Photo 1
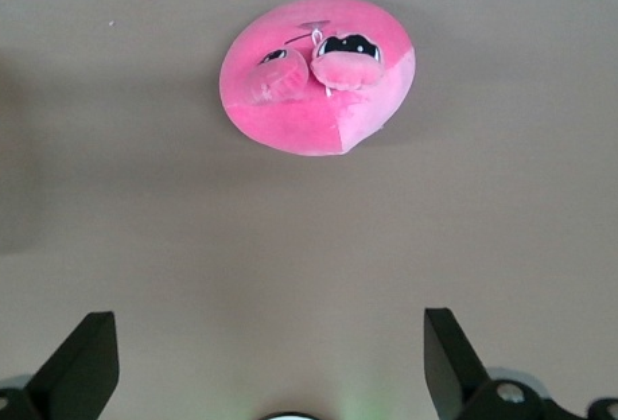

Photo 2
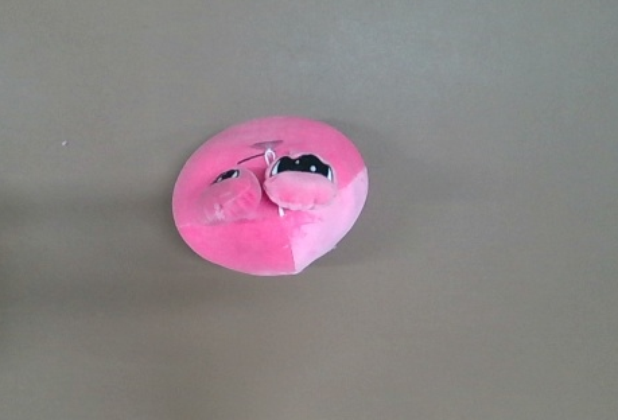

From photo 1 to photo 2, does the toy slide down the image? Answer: yes
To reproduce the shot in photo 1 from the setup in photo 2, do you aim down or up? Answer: down
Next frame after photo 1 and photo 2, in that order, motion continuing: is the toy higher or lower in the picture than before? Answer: lower
